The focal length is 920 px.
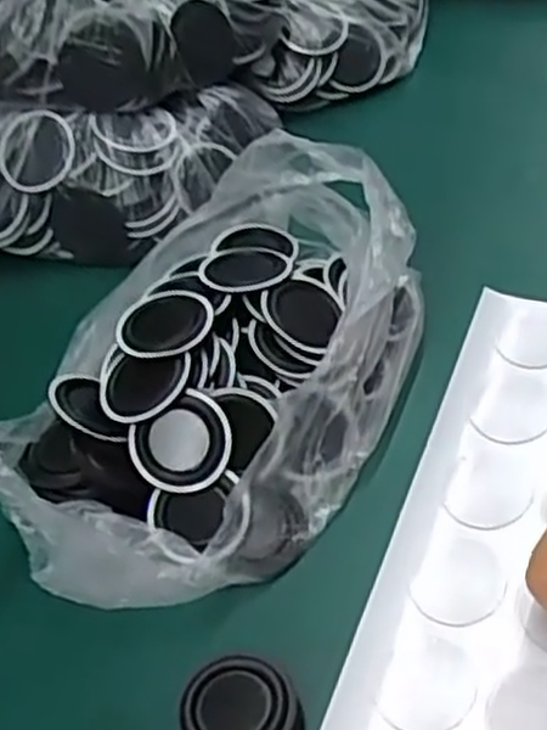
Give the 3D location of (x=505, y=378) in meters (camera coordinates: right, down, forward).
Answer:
(0.098, 0.006, 0.381)

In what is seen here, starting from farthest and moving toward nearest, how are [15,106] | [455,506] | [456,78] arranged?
1. [456,78]
2. [15,106]
3. [455,506]

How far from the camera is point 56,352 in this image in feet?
1.389

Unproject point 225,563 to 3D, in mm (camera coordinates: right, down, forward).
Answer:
(-17, 72, 332)

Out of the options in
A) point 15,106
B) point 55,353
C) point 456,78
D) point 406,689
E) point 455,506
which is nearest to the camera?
point 406,689

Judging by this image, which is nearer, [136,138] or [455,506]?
[455,506]

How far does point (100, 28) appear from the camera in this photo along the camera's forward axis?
44.0 cm

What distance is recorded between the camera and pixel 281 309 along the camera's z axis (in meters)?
0.382

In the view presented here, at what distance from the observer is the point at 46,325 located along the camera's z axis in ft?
1.438

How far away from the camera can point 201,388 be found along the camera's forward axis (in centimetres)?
36.0

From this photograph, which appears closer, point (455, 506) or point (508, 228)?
point (455, 506)

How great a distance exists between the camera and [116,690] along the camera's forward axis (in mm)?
322

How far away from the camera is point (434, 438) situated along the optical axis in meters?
0.369

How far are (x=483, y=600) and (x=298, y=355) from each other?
0.122 m

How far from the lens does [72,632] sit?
0.333 metres

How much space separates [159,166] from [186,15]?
77mm

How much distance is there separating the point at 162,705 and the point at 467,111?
347 millimetres

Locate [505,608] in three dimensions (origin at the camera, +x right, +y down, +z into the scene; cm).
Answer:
(8.2, 8.7, 31.6)

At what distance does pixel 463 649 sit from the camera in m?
0.308

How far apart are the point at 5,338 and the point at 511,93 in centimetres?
29.7

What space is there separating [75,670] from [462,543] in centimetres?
14.7

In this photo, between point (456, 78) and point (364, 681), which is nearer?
point (364, 681)

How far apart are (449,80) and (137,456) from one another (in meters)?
0.297
